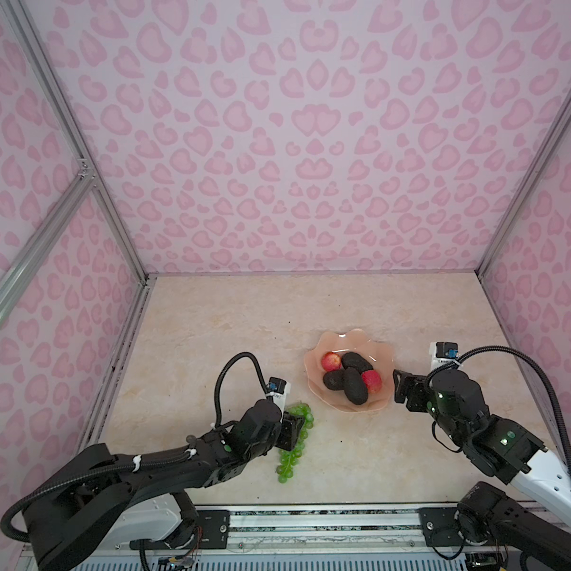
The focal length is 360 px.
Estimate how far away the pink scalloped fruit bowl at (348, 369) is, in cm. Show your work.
Actual size ≈ 23.2 cm
Edge pixels: (341, 410), (354, 328)
Size in pixels = sqrt((354 - 341)^2 + (410 - 328)^2) = 83 px
Distance from the camera = focal length * actual size / size in pixels = 360 * 23.2 / 83 = 100.6 cm
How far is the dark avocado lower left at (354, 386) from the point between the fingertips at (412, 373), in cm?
15.5
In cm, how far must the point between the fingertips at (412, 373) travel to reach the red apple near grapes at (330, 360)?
23.0
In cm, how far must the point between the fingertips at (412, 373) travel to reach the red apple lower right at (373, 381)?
13.8
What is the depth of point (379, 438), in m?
0.88
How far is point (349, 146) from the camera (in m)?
0.94
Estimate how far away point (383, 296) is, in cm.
117.6
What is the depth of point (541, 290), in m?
1.00
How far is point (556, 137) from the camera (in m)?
0.88
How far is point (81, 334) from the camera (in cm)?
94.6
